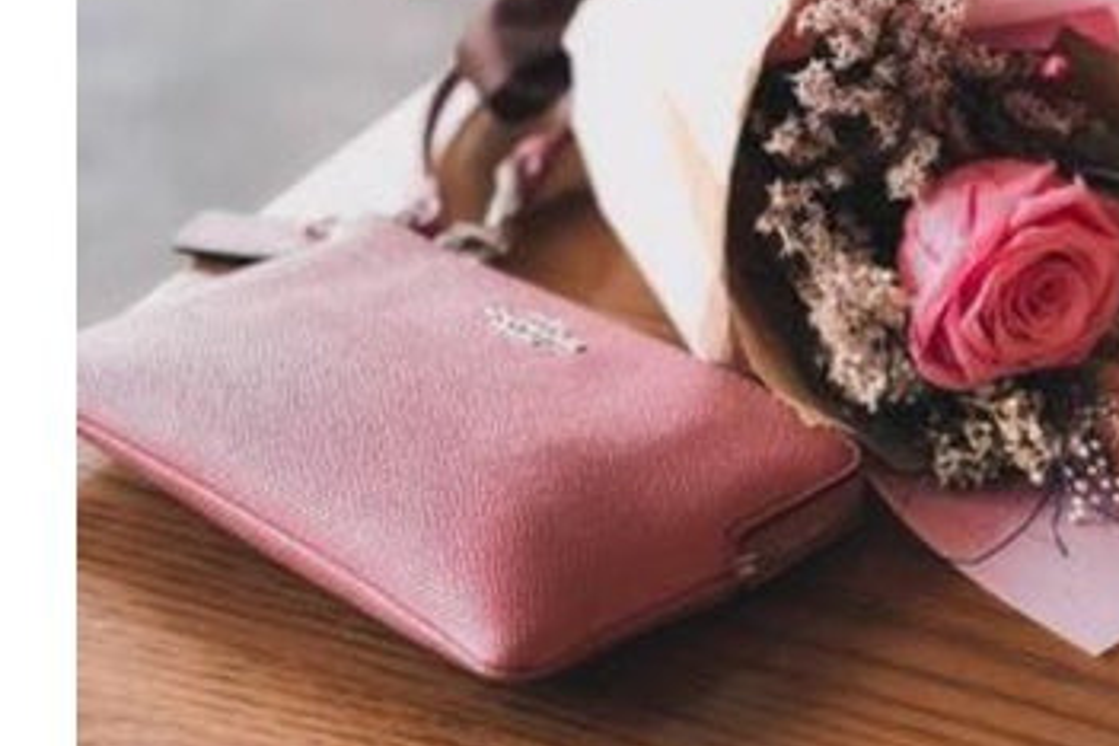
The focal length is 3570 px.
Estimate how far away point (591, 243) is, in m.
0.783
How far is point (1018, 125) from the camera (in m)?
0.698
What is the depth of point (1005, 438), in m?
0.686
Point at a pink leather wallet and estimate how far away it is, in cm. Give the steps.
Location: (463, 451)
Opposite edges: (81, 355), (833, 533)
Apparent size = sqrt((833 - 81)^2 + (533 - 355)^2) = 773 px
Physical size ≈ 14.4 cm
Depth = focal length * physical size / apparent size = 3570 * 14.4 / 773 = 66.5 cm
